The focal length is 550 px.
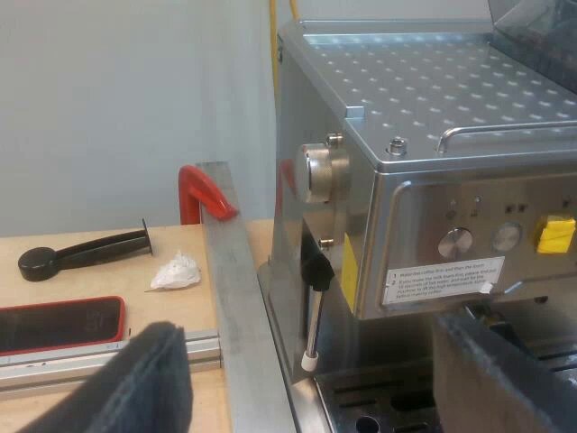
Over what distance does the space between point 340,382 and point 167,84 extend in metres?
0.538

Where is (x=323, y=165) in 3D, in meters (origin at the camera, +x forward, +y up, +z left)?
(0.329, 0.039, -0.017)

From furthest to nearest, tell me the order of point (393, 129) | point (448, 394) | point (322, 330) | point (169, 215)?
point (169, 215)
point (322, 330)
point (393, 129)
point (448, 394)

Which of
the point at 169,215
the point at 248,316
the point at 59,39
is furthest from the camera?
the point at 169,215

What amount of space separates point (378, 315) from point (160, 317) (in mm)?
367

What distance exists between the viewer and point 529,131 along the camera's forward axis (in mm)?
287

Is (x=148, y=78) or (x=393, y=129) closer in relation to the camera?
(x=393, y=129)

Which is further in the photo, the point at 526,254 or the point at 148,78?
the point at 148,78

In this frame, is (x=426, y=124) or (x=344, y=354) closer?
(x=426, y=124)

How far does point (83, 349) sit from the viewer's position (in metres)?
0.539

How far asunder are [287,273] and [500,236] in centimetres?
23.3

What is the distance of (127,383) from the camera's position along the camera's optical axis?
0.291ft

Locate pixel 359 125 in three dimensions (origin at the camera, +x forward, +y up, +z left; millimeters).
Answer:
(295, 56, -34)

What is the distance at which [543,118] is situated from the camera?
30.9cm

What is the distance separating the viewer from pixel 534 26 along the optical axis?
1.280 feet

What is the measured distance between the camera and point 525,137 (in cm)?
28.3

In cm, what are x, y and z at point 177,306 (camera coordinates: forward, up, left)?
(62.9, -8.7, 13.6)

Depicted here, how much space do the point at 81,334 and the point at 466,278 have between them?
419 mm

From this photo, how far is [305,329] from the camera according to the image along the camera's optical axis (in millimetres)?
459

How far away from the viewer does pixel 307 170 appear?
33.2cm

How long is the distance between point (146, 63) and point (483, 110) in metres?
0.601

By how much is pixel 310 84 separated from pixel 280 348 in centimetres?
26.1

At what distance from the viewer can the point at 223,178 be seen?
75.7cm
